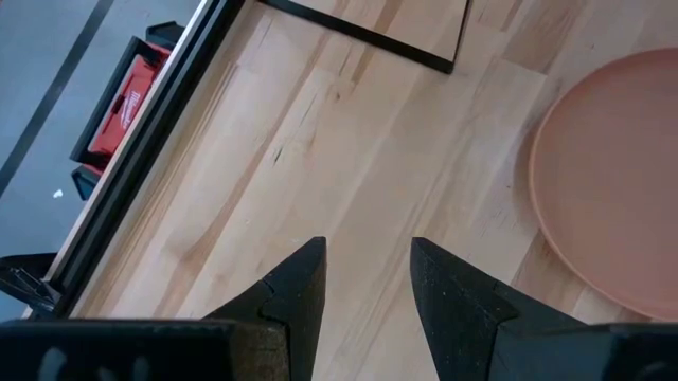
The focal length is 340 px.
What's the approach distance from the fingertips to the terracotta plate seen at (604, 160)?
approximately 150mm

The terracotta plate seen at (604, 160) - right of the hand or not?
yes

